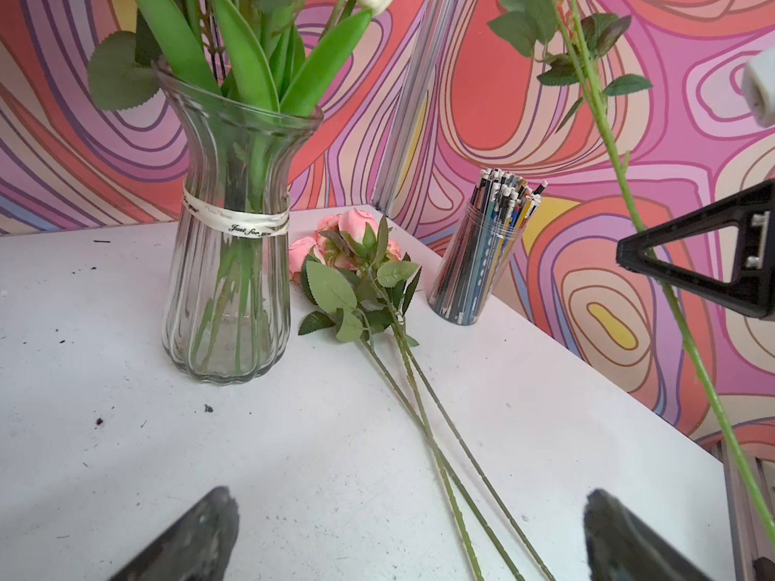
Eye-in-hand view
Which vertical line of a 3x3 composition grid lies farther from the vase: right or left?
Right
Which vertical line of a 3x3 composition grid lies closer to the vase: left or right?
Left
